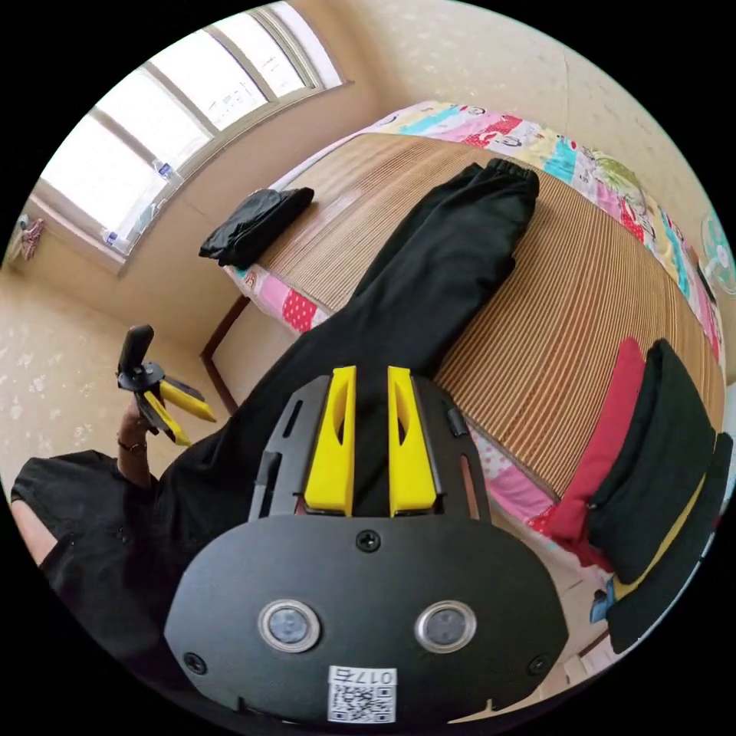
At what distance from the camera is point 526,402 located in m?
0.304

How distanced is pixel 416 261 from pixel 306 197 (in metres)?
0.508

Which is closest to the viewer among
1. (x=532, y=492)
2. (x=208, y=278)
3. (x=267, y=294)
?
(x=532, y=492)

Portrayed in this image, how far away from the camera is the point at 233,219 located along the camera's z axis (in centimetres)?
56.7

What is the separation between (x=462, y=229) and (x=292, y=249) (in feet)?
1.510

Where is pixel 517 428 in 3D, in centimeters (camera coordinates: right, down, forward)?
(24.3, 8.6, 29.9)

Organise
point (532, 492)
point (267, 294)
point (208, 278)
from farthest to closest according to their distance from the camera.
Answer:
point (208, 278) > point (267, 294) > point (532, 492)

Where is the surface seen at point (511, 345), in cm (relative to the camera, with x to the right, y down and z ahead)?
(25.3, -5.4, 33.1)

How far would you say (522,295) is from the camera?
34.3 cm

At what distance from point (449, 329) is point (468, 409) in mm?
132

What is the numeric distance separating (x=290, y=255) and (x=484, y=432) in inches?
25.19

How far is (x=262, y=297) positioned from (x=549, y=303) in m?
0.715

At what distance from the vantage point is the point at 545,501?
258mm

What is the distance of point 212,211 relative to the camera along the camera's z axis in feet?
2.796

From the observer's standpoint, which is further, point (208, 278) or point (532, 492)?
point (208, 278)

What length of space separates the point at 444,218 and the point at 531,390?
1.314 feet

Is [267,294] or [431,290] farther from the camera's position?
[267,294]

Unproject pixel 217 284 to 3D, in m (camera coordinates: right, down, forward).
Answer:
(-1.064, -0.636, 1.206)

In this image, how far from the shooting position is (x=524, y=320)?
1.095ft

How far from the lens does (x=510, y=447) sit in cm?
29.5

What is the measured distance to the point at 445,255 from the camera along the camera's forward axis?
35.5cm

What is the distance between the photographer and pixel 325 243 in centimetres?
50.9
